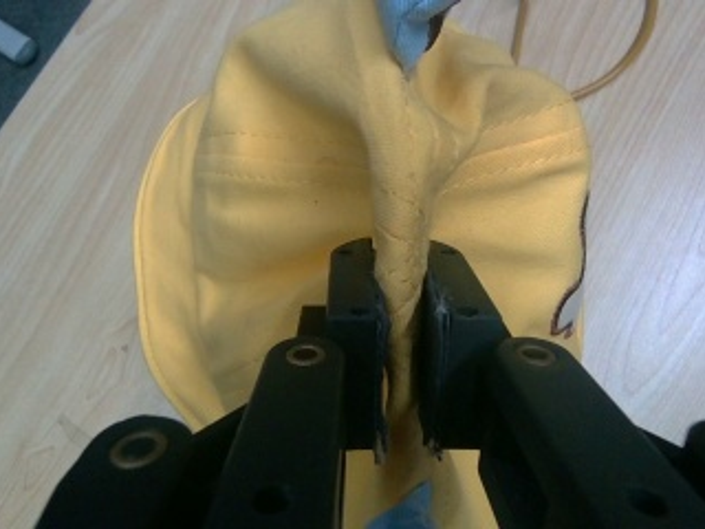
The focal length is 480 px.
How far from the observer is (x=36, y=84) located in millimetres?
375

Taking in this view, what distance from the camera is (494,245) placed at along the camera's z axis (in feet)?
0.457

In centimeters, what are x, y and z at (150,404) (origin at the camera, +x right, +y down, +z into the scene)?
(-12.9, 9.0, 30.3)

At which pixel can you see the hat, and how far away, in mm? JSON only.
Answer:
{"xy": [399, 208], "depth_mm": 87}

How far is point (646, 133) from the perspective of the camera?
0.285 m

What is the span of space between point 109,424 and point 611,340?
12.17 inches

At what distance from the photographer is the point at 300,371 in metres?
0.070

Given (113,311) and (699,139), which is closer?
(699,139)

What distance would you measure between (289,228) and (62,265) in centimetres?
27.7

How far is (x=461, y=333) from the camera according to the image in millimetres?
79

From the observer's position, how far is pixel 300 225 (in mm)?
134

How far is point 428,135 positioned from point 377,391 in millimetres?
46

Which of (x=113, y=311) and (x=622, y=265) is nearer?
(x=622, y=265)

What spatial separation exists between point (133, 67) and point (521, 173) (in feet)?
1.113

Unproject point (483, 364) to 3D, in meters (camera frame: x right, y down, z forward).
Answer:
(0.022, 0.017, 0.080)

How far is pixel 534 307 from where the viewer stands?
0.462 feet

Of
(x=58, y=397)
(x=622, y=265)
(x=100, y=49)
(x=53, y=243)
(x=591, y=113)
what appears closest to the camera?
(x=622, y=265)

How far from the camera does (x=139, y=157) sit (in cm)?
34.5
